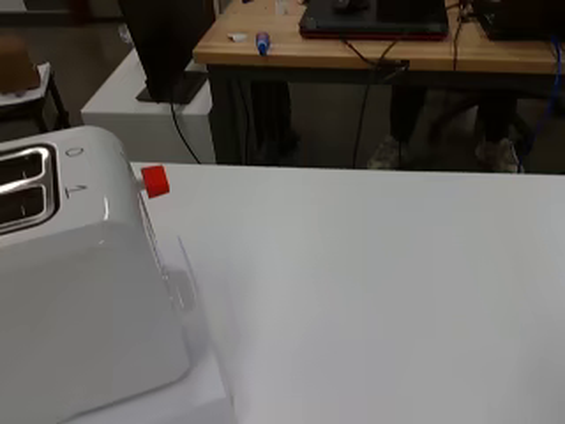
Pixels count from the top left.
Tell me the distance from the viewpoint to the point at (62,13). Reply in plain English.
The point at (62,13) sits 3.32m from the camera.
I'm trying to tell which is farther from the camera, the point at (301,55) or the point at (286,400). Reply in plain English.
Ranking the point at (301,55) and the point at (286,400) by depth, the farther comes out as the point at (301,55).
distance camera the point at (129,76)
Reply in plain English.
The distance between the lens and the point at (129,76) is 1.72m.
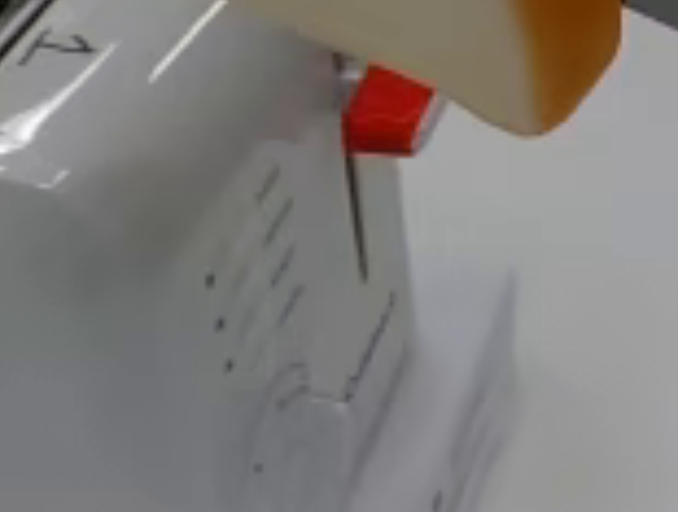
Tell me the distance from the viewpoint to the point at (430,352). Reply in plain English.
The point at (430,352) sits 0.45m from the camera.
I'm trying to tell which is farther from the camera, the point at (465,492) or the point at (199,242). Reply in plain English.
Ranking the point at (465,492) and the point at (199,242) by depth, the farther comes out as the point at (465,492).
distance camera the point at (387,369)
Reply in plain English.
The distance between the lens and the point at (387,369) is 0.43m.
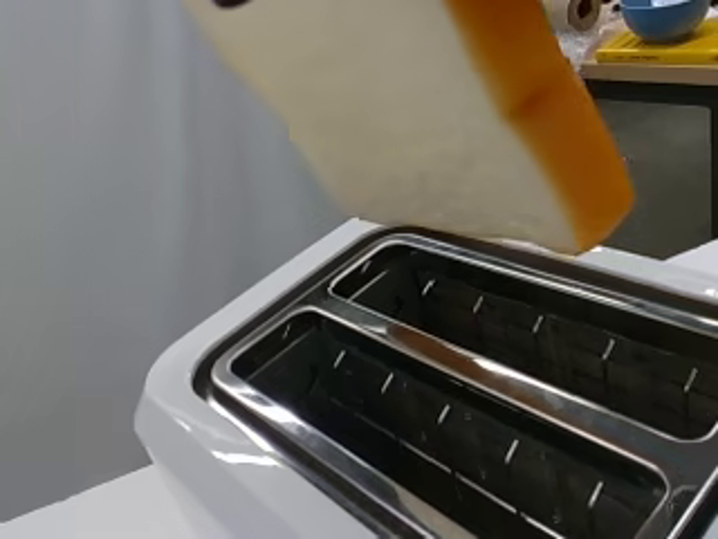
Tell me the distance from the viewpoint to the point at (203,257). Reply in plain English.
The point at (203,257) sits 1.06m from the camera.
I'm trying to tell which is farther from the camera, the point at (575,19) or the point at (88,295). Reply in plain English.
Ranking the point at (575,19) and the point at (88,295) by depth, the farther comes out as the point at (575,19).
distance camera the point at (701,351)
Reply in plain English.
The distance between the lens and the point at (701,351) is 0.19m.
